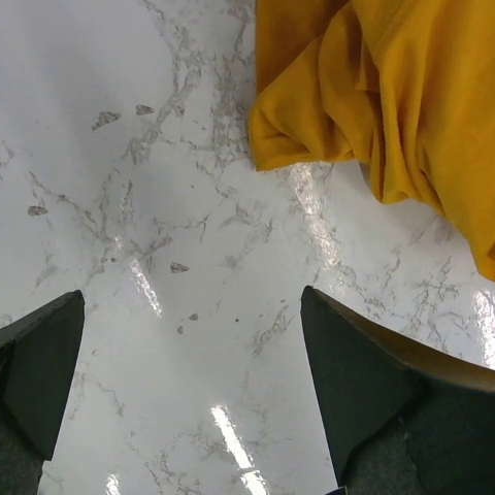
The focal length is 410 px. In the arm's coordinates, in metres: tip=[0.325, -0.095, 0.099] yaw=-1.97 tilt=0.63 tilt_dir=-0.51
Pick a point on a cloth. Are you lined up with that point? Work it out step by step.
Cloth: pixel (403, 87)
Spot straight below the gripper: (180, 242)
Offset right in the picture ~ 0.088 m
Offset up in the picture ~ 0.078 m
Picture right, in the arm's axes = (cos(yaw), sin(yaw)) = (cos(-1.97), sin(-1.97)) = (-0.389, -0.921)
Picture up, in the arm's axes = (-sin(yaw), cos(yaw)) = (0.921, -0.389)
Move = offset right * picture right + offset up * picture up = 0.088 * (-0.389, -0.921) + 0.078 * (0.921, -0.389) = (0.038, -0.111) m
Target = tip + move = (0.325, -0.095) + (0.038, -0.111) = (0.363, -0.206) m
Length of the move = sqrt(0.038**2 + (-0.111)**2) = 0.117 m
Lined up (within 0.02 m)? 0.117 >= 0.02, so no
